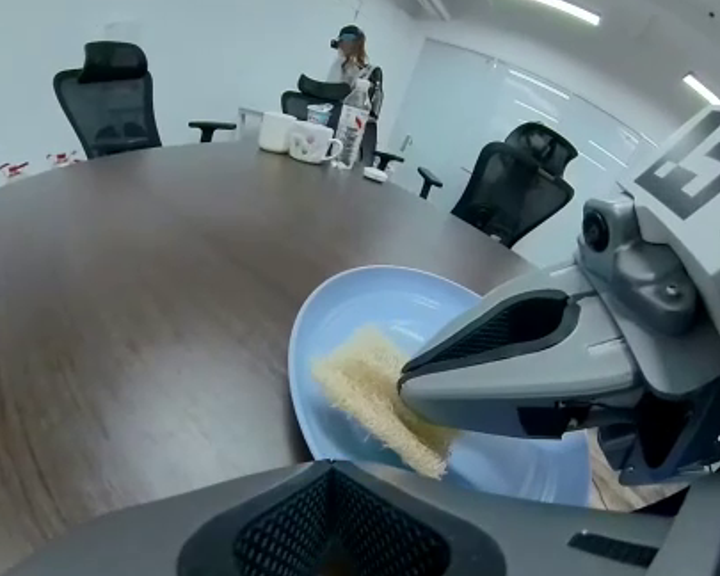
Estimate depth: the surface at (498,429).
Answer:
10.2 cm
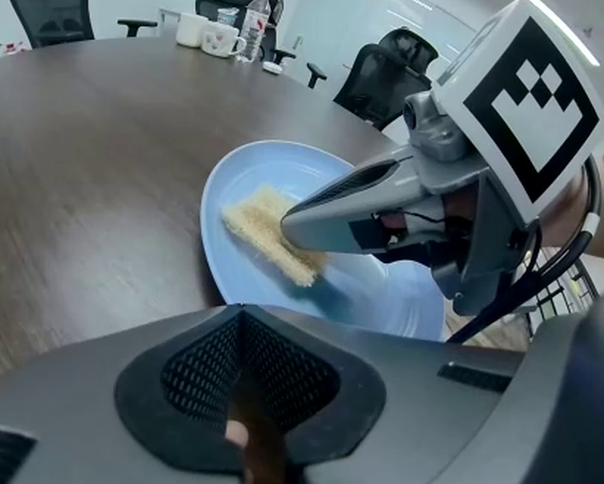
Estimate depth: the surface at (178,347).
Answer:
6.8 cm
